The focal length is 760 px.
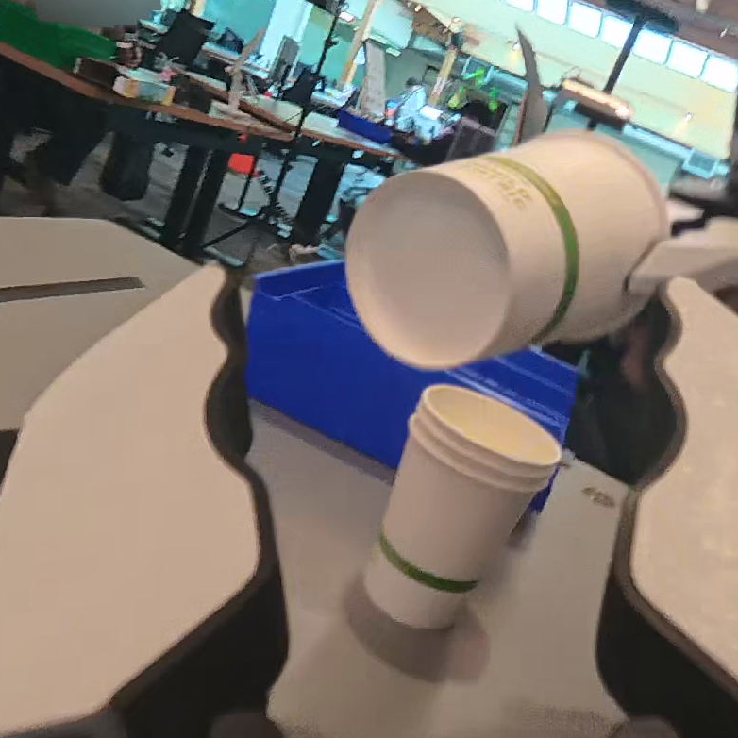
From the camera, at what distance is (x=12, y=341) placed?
0.609m

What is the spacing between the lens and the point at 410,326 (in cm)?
24.4

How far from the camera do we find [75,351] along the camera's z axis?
0.630 m

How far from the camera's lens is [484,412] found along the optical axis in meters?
0.471

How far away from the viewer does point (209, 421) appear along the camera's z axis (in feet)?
0.308

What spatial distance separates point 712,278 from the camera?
10.90 inches

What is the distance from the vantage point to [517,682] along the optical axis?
0.445 metres

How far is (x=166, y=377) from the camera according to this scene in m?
0.100

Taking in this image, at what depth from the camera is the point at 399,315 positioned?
246mm
